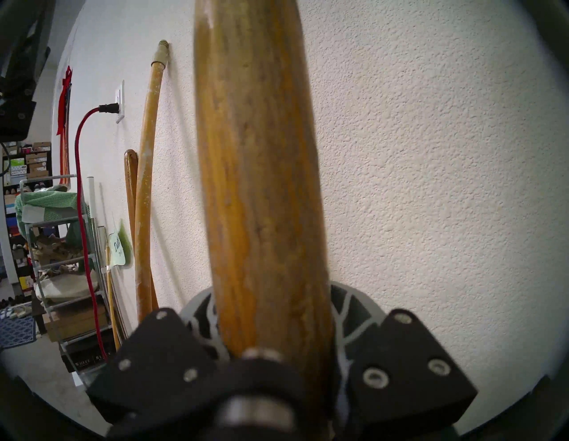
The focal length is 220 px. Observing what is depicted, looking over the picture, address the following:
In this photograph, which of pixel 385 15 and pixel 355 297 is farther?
pixel 385 15

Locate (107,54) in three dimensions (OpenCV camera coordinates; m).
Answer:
(-0.650, -0.600, 0.623)

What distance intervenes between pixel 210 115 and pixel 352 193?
20.5cm

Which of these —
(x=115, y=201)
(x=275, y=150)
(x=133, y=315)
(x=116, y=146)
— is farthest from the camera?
(x=133, y=315)

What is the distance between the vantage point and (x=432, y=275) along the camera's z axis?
0.205 metres

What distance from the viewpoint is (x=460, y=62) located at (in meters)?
0.159

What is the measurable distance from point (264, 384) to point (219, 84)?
0.272ft

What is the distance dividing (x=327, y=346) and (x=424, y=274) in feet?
0.633

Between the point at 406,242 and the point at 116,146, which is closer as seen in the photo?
the point at 406,242

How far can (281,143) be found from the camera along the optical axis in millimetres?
62

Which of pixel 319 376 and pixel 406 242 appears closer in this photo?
pixel 319 376

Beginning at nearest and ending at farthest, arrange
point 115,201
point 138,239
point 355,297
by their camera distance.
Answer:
point 355,297 → point 138,239 → point 115,201

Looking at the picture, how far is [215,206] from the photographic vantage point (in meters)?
0.065

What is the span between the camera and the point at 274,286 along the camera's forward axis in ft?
0.209

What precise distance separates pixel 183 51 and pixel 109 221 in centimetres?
67.5

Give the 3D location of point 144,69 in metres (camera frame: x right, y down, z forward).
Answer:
(-0.337, -0.359, 0.460)

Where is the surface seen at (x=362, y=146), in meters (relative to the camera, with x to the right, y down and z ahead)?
(0.087, -0.075, 0.227)

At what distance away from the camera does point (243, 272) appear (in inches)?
2.51

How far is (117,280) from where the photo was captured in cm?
78.5

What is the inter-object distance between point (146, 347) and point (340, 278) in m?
0.236

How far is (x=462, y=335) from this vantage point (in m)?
0.191

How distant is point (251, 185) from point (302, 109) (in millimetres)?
28

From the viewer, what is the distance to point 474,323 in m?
0.183
